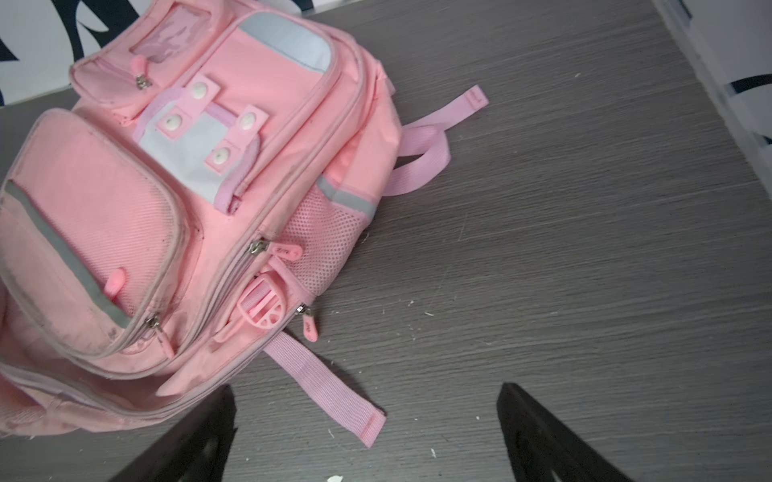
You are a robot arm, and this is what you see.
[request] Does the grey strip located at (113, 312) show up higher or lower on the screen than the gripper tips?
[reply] Higher
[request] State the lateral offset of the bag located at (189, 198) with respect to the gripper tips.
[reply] Left: 14 cm
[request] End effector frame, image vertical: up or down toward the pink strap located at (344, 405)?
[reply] Down
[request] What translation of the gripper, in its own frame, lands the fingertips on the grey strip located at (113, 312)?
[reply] Left: 19 cm / down: 5 cm / forward: 10 cm
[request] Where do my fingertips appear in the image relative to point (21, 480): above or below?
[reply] Above
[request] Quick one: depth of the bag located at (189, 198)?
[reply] 21 cm
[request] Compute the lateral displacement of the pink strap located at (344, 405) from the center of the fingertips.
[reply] Left: 2 cm
